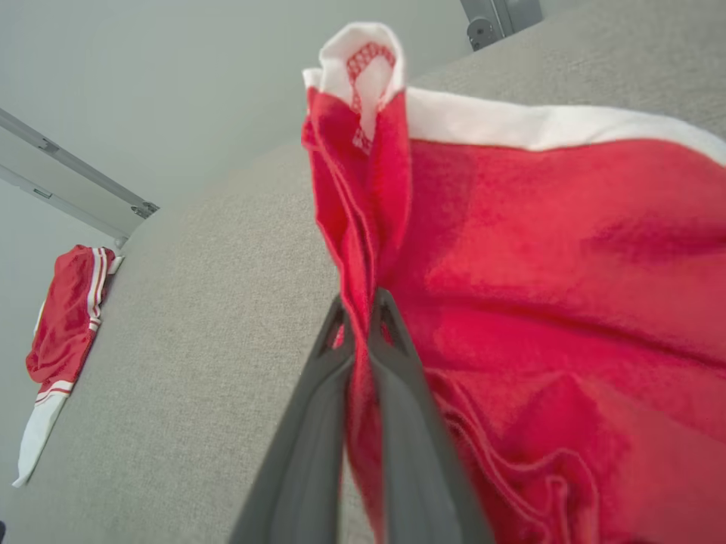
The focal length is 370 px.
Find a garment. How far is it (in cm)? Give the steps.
Pixel: (68, 319)
Opposite edges: (14, 486), (92, 248)
Size in pixels = √((92 - 14)² + (486 - 248)²) = 250 px
Physical size ≈ 30.9 cm
Depth = focal length · physical size / size in pixels = 370 · 30.9 / 250 = 45.7 cm
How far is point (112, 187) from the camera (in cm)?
101.8
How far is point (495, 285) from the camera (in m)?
0.135
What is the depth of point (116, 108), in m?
0.790
